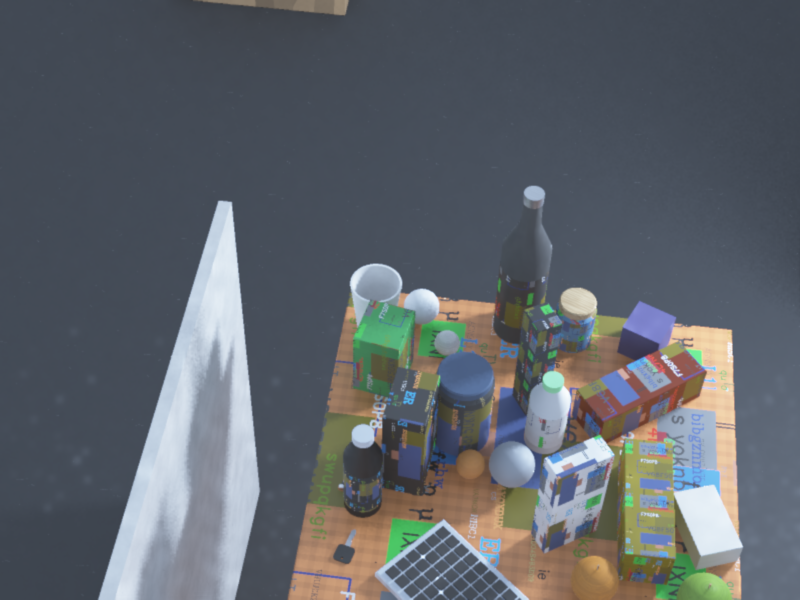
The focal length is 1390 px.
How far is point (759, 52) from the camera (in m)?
3.76
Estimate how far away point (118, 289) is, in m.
3.16
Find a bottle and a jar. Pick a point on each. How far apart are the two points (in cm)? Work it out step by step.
Bottle: at (547, 414), depth ≈ 200.2 cm
Jar: at (576, 319), depth ≈ 213.8 cm
Difference in the image plane ≈ 14.7 cm
Depth difference = 213.8 − 200.2 = 13.6 cm
Total distance = √(difference in the image plane² + depth difference²) = √(14.7² + 13.6²) = 20.0 cm
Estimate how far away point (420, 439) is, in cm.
191.7
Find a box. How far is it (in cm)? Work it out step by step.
Location: (382, 346)
Opposite edges: (371, 392), (394, 305)
Apparent size = √((394 − 371)² + (392 − 305)²) = 90 px
Real size ≈ 14.3 cm
Depth = focal length × real size / apparent size = 1390 × 14.3 / 90 = 220.9 cm
